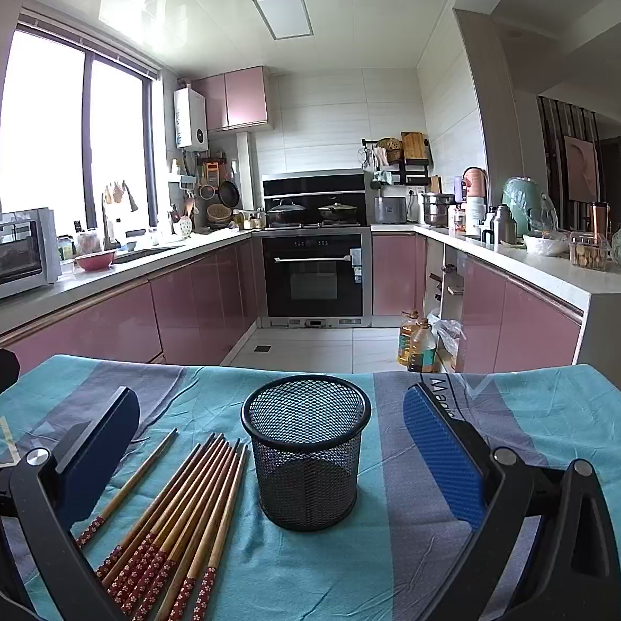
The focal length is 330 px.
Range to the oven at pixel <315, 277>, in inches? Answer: 97.6
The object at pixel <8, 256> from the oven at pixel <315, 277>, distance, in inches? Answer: 82.0
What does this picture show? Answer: It shows an open gripper over a cloth-covered table with a black mesh holder and wooden chopsticks, with a pink-cabinet kitchen behind.
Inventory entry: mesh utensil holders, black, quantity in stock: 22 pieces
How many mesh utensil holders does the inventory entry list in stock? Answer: The entry lists 22 pieces in stock.
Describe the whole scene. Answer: A table covered with a blue-green and grey cloth stands in front of a kitchen, with a black mesh cup and a bunch of patterned wooden chopsticks on it. Behind it are glossy pink cabinets, pale counters holding various kitchen items, and a black built-in oven beneath two pans. A large window on the left lets in bright light.
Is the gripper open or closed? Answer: It is open.
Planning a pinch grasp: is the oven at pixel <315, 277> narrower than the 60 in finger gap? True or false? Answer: true
